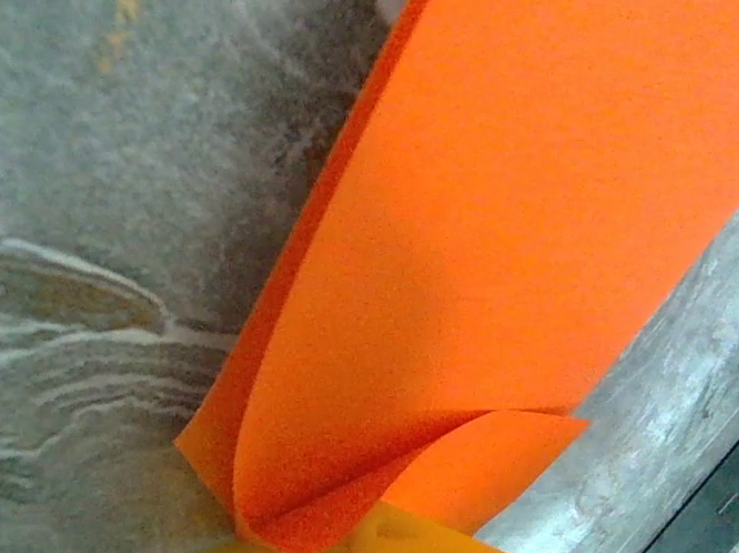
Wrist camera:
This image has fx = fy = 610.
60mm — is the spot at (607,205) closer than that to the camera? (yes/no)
No.

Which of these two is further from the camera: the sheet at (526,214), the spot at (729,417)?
spot at (729,417)

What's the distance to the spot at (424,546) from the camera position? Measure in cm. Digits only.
7.2

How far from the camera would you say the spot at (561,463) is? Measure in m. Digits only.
0.162

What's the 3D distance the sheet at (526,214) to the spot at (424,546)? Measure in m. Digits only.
0.043

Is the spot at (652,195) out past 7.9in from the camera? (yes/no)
No.

